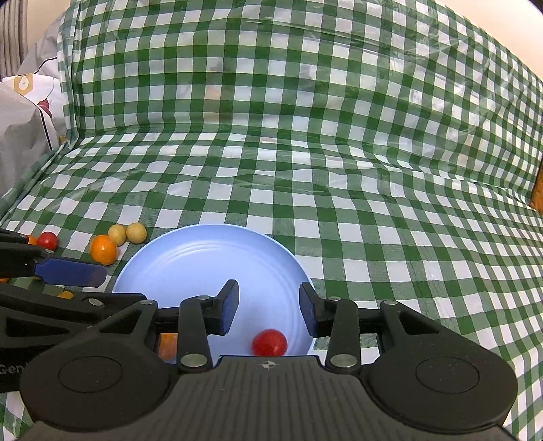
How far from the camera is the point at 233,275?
26.6 cm

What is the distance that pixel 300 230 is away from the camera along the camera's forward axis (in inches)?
12.80

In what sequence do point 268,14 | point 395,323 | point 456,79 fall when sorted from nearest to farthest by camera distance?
point 395,323
point 268,14
point 456,79

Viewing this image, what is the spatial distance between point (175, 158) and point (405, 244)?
399 mm

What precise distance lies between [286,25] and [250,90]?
15.7cm

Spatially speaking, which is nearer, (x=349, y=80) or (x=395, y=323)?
(x=395, y=323)

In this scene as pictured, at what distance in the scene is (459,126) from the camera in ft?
1.455

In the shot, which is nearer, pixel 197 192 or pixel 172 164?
pixel 197 192

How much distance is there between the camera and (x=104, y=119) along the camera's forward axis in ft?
1.480

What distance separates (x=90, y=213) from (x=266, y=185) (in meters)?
0.274

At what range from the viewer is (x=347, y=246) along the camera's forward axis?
1.043ft

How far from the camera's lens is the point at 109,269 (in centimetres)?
25.5

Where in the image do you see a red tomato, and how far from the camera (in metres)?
[269,343], 0.193 metres

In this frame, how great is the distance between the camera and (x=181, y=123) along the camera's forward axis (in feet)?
1.570

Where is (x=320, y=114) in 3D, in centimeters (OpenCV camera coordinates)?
(10.6, -23.0, 47.5)

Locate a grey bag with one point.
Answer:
[20, 129]

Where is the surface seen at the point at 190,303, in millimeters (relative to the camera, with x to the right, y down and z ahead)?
(-30, 29, 91)

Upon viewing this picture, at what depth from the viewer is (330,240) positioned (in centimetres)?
32.0

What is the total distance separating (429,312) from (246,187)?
309 mm
